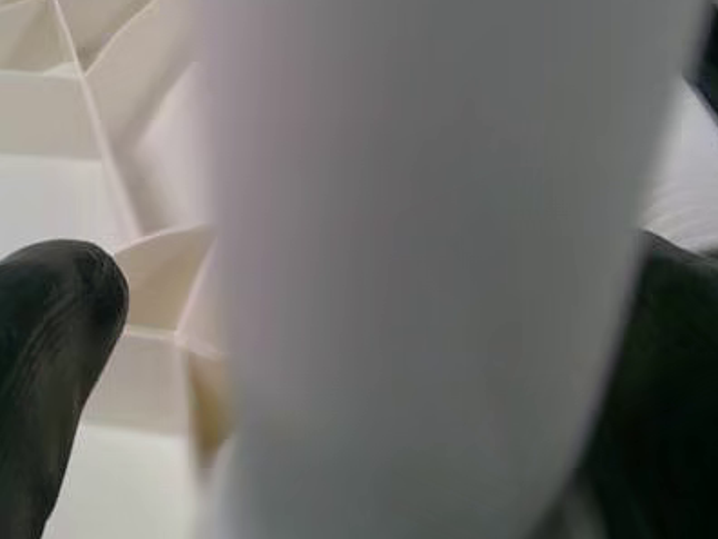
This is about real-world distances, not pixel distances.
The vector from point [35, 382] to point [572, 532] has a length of 6 cm.
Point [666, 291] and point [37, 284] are 6 cm apart.
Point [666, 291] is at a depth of 8 cm.
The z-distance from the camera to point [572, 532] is 8 cm.
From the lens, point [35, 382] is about 7 cm away.
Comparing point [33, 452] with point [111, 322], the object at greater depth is point [111, 322].
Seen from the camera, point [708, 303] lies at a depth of 7 cm.
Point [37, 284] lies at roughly 7 cm from the camera.
